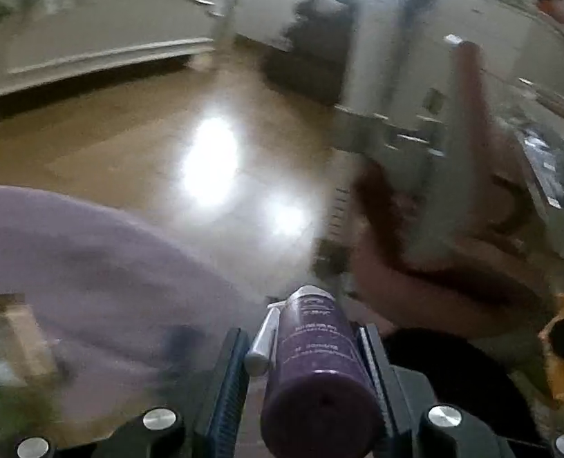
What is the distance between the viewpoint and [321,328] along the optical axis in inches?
4.26

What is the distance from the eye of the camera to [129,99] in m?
1.945

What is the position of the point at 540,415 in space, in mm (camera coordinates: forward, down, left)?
(1050, 579, -796)

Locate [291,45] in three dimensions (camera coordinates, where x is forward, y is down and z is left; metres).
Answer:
(2.715, -1.246, -0.054)

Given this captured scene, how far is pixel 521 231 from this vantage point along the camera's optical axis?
102.7 cm

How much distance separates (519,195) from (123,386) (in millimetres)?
995

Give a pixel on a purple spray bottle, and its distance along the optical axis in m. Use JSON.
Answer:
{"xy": [316, 389], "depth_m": 0.080}

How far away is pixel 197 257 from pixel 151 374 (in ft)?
0.395

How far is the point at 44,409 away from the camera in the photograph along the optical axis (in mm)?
193

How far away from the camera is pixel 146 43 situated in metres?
1.999

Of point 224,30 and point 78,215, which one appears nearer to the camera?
point 78,215

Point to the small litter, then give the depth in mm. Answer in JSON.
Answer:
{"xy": [2, 361], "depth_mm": 220}

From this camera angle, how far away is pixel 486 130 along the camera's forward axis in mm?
541

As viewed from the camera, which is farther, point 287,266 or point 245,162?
point 245,162

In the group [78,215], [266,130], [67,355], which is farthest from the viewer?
[266,130]

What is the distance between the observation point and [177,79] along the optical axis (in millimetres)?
2364

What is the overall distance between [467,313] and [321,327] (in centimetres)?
62.6

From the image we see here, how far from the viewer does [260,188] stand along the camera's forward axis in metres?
1.677

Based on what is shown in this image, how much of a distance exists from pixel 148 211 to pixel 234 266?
34.3 centimetres
